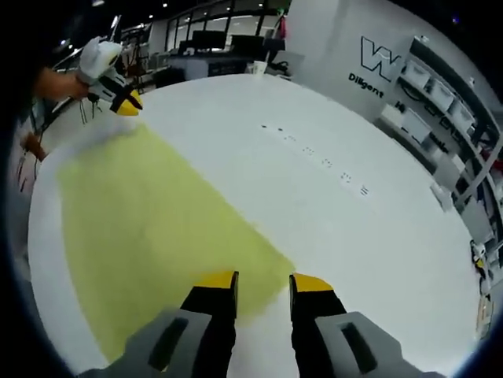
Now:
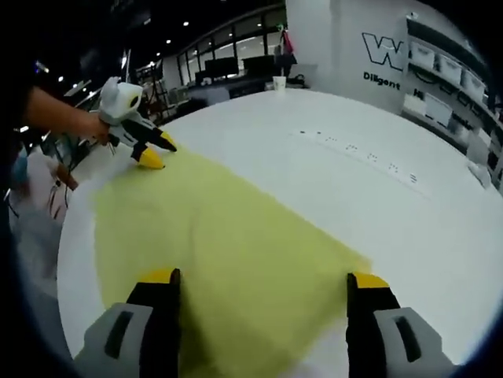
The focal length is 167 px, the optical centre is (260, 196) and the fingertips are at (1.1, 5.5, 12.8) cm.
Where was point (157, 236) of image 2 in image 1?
[117, 221]
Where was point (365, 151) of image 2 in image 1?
[320, 156]
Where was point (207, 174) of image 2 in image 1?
[167, 160]
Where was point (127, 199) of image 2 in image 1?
[91, 178]
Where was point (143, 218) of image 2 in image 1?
[105, 200]
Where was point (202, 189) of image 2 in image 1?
[159, 176]
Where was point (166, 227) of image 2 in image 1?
[125, 212]
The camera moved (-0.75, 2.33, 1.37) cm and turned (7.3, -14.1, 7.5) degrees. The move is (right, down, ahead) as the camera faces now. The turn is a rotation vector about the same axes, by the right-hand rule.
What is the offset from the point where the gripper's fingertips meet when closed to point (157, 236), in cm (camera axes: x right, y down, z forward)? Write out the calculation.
Match in image 1: (117, 221)
Lens distortion: too large to triangulate
Estimated depth ≈ 15.4 cm
Right of the camera ≈ -11.3 cm
Down from the camera ≈ 4.4 cm
From the fingertips = (right, down, depth) - fingertips = (-11.3, 4.4, 15.4) - (1.1, 5.5, 12.8) = (-12.4, -1.1, 2.6) cm
Between the fingers? no
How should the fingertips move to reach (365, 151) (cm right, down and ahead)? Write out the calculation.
Match in image 1: (320, 156)
Lens distortion: too large to triangulate
Estimated depth ≈ 25.1 cm
Right of the camera ≈ 18.8 cm
Down from the camera ≈ -8.2 cm
From the fingertips = (right, down, depth) - fingertips = (18.8, -8.2, 25.1) - (1.1, 5.5, 12.8) = (17.7, -13.7, 12.3) cm
Between the fingers? no
